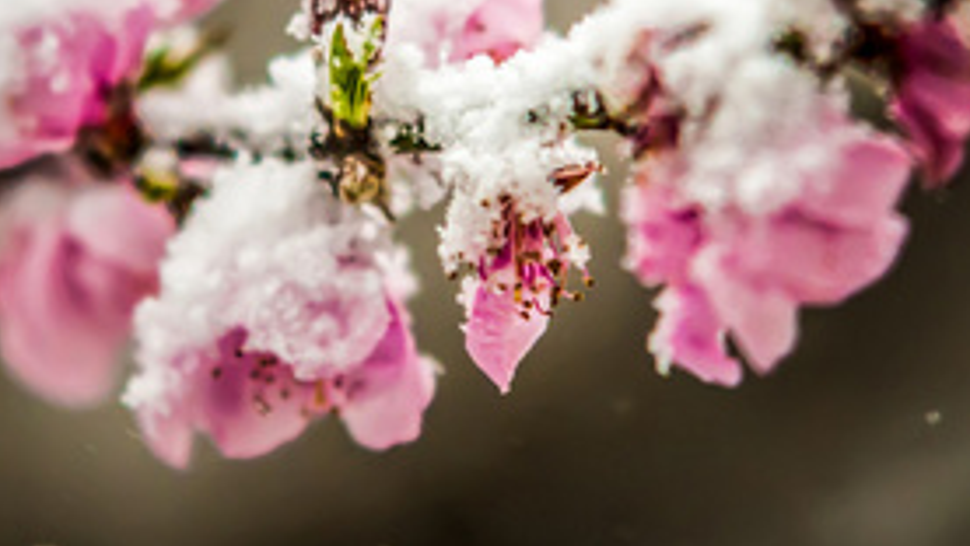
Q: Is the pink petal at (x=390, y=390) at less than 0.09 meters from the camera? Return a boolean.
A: False
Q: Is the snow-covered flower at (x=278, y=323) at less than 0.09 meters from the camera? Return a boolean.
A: False
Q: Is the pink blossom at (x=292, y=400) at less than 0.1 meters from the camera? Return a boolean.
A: False
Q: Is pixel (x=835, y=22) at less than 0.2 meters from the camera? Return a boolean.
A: True
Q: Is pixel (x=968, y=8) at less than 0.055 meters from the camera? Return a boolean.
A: False
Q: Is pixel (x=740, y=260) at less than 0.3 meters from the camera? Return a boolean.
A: True
